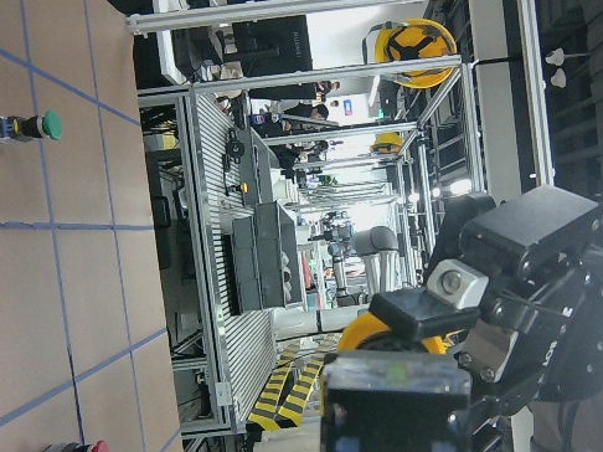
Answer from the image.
- What's farther from the viewpoint: the spot at (x=45, y=10) or the spot at (x=231, y=307)?
[a] the spot at (x=45, y=10) [b] the spot at (x=231, y=307)
- [b]
- What's farther from the viewpoint: the spot at (x=551, y=230) or the spot at (x=243, y=306)?
[a] the spot at (x=243, y=306) [b] the spot at (x=551, y=230)
- [a]
- What's farther from the viewpoint: the spot at (x=104, y=424) or the spot at (x=416, y=383)?
[a] the spot at (x=104, y=424) [b] the spot at (x=416, y=383)
- [a]
